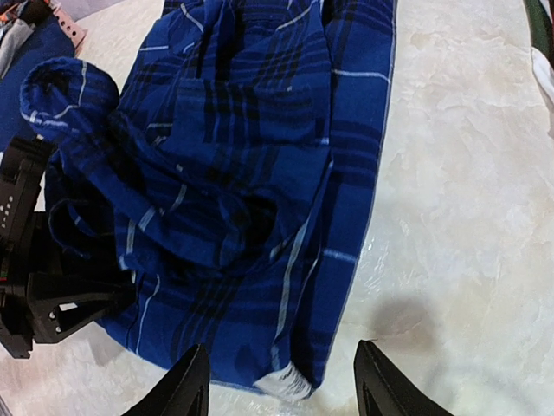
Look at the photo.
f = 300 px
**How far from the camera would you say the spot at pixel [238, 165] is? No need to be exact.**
17cm

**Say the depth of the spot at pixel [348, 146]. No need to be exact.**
17cm

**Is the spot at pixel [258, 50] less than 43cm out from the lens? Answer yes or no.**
yes

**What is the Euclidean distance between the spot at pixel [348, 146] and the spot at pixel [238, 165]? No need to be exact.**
7cm

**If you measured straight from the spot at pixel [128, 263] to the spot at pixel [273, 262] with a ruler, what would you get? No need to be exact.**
8cm

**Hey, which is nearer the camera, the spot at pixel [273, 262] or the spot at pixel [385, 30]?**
the spot at pixel [273, 262]

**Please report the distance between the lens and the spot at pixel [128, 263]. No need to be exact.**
15cm

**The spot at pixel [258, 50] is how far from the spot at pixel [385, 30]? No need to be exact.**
10cm

